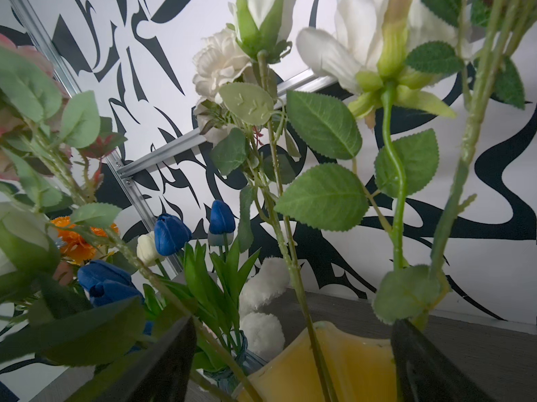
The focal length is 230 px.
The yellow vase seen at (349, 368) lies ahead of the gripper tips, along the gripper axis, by 3.4 centimetres.
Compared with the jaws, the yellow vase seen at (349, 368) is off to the right.
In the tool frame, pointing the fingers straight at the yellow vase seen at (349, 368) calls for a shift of 3.3 centimetres to the right and 8.7 centimetres down.
